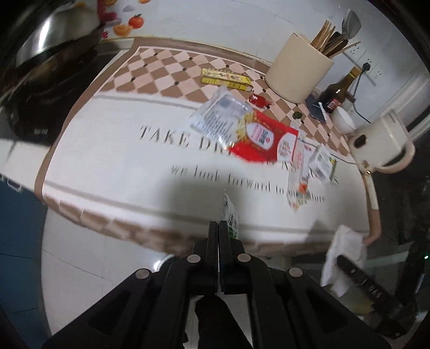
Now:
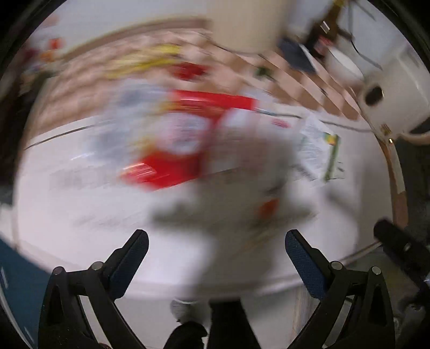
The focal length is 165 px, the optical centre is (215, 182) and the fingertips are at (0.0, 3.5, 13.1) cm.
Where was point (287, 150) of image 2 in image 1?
[311, 161]
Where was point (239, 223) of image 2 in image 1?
[290, 191]
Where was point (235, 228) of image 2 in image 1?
[287, 193]
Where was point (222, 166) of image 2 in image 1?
[281, 160]
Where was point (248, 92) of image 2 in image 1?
[292, 126]
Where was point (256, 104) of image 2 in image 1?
[295, 133]
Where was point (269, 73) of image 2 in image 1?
[300, 117]
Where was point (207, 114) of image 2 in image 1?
[273, 131]
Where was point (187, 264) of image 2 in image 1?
[264, 208]
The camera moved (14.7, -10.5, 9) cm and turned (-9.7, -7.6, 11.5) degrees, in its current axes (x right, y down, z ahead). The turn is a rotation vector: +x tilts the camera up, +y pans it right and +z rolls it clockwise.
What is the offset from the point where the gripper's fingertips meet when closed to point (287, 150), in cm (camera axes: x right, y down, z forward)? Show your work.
Match in image 1: (311, 161)
Lens distortion: too large to triangulate
Depth ≈ 19.3 cm
Right of the camera ≈ 9.1 cm
Down from the camera ≈ -4.1 cm
From the fingertips = (right, down, depth) - fingertips = (9.1, -4.1, 19.3) - (0.0, 3.5, 13.1) = (9.1, -7.6, 6.2) cm
If I closed now, would that point be between the fingertips? no
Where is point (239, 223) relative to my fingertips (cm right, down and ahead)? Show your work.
Match in image 1: (290, 191)
Lens distortion: too large to triangulate
Depth ≈ 16.8 cm
Right of the camera ≈ 2.6 cm
Down from the camera ≈ 4.4 cm
From the fingertips = (right, down, depth) - fingertips = (2.6, 4.4, 16.8) - (0.0, 3.5, 13.1) = (2.6, 0.9, 3.7) cm
If I closed now, would that point be between the fingertips? no
